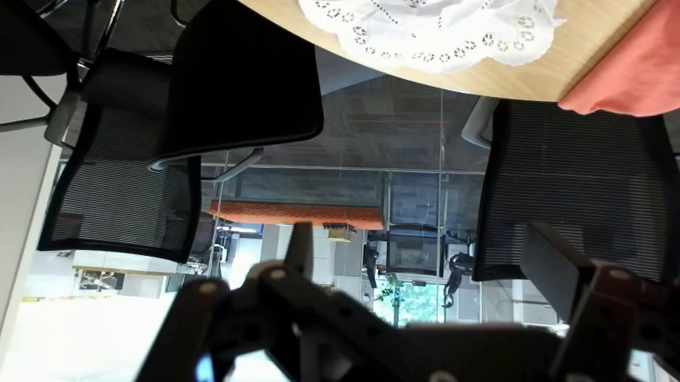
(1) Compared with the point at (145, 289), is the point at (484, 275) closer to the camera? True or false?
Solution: True.
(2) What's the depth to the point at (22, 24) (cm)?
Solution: 94.8 centimeters.
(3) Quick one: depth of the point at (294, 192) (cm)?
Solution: 428.3 centimeters.
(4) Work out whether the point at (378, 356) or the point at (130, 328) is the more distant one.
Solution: The point at (130, 328).
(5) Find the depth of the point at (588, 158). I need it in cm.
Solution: 88.5 centimeters.
